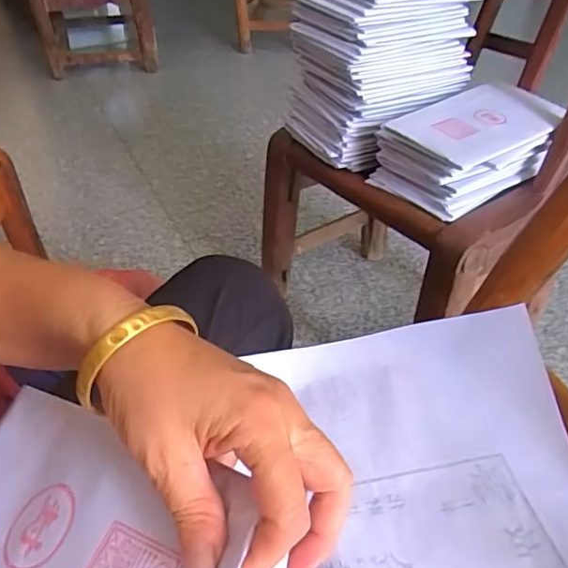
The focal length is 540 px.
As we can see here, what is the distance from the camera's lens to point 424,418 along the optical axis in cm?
43.1

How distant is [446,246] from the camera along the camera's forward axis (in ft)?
2.045

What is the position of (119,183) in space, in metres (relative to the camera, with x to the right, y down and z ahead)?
(-0.430, -0.264, 1.396)

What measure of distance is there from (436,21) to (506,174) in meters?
0.220

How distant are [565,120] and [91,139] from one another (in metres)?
1.291

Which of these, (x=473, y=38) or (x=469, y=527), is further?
(x=473, y=38)

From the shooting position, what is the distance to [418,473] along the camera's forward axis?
40.5 centimetres

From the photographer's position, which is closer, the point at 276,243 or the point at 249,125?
the point at 276,243

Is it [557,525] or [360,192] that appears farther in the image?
[360,192]

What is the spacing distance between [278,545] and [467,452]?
26.3cm

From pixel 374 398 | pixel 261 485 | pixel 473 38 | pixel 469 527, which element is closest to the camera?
pixel 261 485

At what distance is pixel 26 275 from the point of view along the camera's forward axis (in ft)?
0.809

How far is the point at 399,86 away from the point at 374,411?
444 mm

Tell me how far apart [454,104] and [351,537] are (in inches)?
21.74

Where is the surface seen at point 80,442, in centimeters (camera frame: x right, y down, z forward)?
(-10.5, 8.1, 27.9)

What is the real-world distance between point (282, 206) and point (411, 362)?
45.8 centimetres

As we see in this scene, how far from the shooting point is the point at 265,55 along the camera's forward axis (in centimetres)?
199.8

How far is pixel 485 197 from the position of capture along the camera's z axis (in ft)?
2.190

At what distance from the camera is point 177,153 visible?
4.764 feet

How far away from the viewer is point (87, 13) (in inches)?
78.74

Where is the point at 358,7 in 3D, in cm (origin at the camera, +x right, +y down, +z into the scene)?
(8.8, -32.7, 62.7)

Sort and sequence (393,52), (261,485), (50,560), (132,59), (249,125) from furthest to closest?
(132,59), (249,125), (393,52), (50,560), (261,485)

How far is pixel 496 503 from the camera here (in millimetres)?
391
